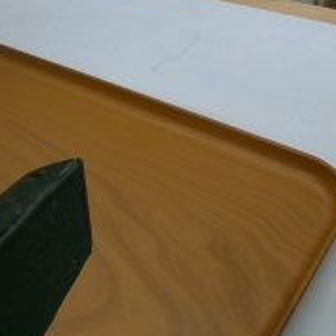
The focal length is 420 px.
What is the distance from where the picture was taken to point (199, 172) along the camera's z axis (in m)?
0.247

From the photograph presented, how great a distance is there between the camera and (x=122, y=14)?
1.511 ft

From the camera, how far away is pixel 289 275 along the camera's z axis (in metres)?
0.186

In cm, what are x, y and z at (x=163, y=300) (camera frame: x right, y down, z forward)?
(-0.1, 5.8, 18.7)

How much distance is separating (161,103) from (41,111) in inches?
3.56

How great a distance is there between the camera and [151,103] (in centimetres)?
29.7

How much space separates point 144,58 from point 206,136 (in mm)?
139

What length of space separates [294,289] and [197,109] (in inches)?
6.28

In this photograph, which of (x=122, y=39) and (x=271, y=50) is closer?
(x=271, y=50)

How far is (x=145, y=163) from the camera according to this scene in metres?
0.260

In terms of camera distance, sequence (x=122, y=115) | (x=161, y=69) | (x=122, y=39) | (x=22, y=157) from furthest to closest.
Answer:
1. (x=122, y=39)
2. (x=161, y=69)
3. (x=122, y=115)
4. (x=22, y=157)

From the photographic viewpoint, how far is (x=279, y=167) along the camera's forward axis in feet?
0.790

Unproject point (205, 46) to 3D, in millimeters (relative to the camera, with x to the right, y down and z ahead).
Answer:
(35, -113, 383)

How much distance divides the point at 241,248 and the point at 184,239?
0.029 metres

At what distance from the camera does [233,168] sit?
0.246 meters

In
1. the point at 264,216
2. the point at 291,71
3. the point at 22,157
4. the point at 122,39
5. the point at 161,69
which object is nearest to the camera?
the point at 264,216

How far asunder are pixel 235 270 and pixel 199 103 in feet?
0.492

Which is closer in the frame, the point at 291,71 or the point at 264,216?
the point at 264,216

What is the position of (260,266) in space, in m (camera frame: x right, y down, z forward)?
(0.044, 0.046, 0.193)

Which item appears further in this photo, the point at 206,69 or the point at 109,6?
the point at 109,6

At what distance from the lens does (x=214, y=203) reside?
226 mm

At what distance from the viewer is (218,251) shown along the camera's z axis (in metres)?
0.202

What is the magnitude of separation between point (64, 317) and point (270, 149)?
0.142 m
